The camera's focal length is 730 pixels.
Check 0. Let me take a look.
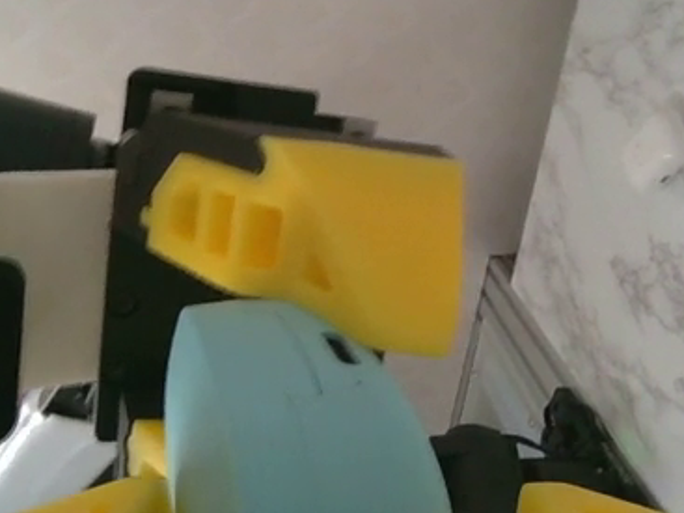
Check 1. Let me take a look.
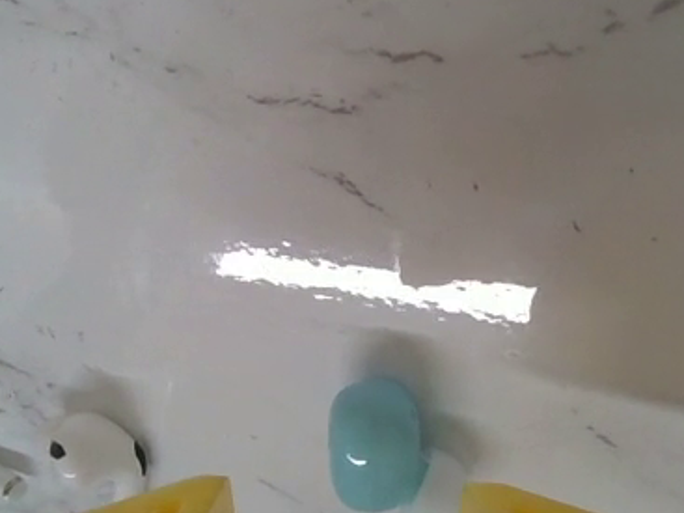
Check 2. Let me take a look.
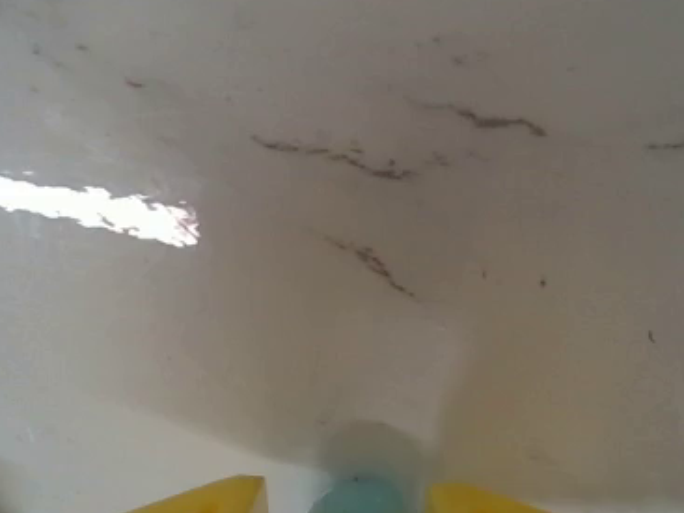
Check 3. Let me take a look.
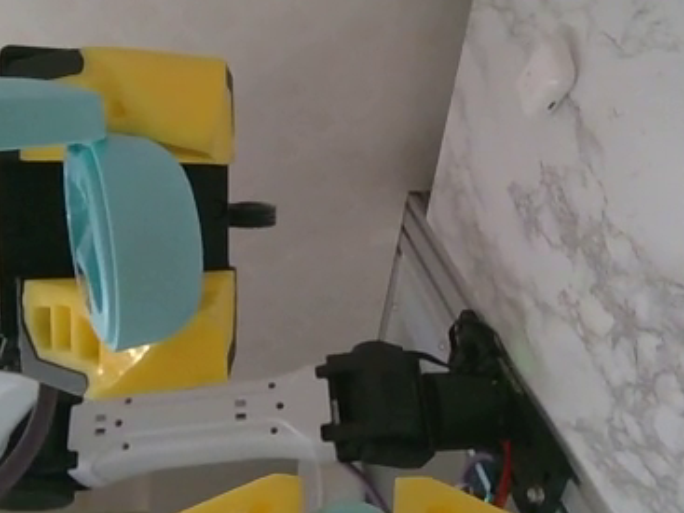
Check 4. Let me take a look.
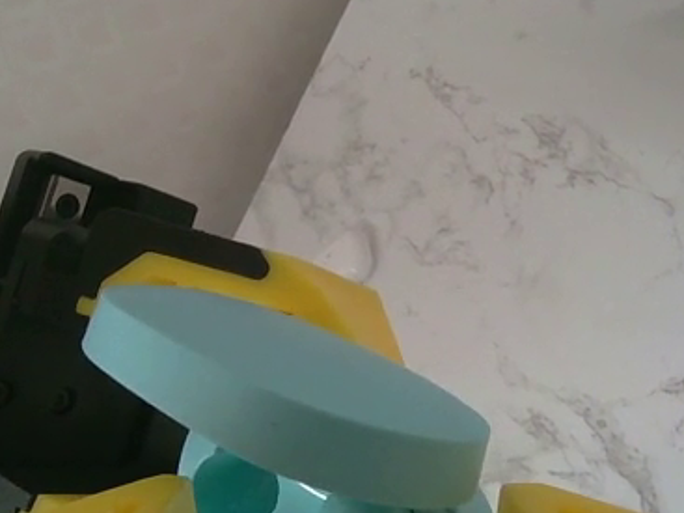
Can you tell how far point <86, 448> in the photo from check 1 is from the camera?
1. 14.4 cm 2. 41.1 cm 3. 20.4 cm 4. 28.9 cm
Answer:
1
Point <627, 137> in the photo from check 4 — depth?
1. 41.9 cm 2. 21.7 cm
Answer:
1
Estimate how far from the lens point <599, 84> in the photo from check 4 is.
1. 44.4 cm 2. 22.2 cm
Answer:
1
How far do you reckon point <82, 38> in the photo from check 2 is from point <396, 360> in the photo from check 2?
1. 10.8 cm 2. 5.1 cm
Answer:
2
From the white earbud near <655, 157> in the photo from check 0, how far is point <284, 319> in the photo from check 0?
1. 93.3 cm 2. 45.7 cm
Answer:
2
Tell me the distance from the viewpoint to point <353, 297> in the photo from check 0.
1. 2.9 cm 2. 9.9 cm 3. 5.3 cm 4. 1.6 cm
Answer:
2
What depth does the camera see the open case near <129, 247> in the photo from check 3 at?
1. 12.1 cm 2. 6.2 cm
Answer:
1
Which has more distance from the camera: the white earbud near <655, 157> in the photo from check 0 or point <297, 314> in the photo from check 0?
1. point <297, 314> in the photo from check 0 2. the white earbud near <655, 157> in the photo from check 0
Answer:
2
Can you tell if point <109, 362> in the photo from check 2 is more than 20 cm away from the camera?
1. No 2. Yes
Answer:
1
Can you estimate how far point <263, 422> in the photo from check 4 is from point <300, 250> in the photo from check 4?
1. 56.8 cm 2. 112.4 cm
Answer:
1
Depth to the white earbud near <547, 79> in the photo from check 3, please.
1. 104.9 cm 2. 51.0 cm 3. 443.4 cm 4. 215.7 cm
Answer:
2
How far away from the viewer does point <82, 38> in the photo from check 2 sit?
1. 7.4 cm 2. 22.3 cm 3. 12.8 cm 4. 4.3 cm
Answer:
1
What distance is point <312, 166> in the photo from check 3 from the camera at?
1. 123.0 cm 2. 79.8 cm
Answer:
2
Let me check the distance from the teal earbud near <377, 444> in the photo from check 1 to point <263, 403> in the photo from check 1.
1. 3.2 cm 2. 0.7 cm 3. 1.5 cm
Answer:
1
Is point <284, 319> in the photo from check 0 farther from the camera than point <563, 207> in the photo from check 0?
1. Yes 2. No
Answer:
2
